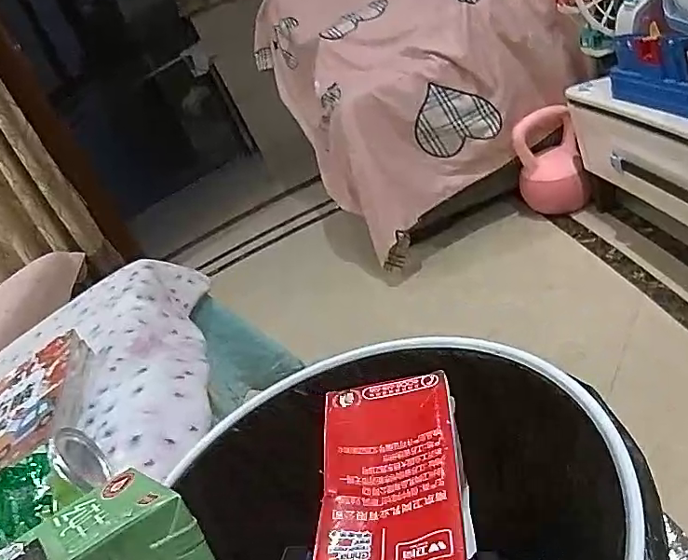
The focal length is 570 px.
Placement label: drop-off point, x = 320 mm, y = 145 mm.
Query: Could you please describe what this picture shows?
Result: The picture shows an indoor room with a tiled floor, where a red carton is held over a dark round container in the foreground and furniture covered with a pink cloth stands behind it.
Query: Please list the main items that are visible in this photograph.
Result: A red carton, a green box, a round black container with a white rim, a pink kettlebell, a pink cloth with heart patterns, and a white drawer unit are visible.
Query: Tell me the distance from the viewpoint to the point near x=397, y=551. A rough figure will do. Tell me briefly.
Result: Approximately 0.1 metres.
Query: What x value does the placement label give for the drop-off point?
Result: 320 mm
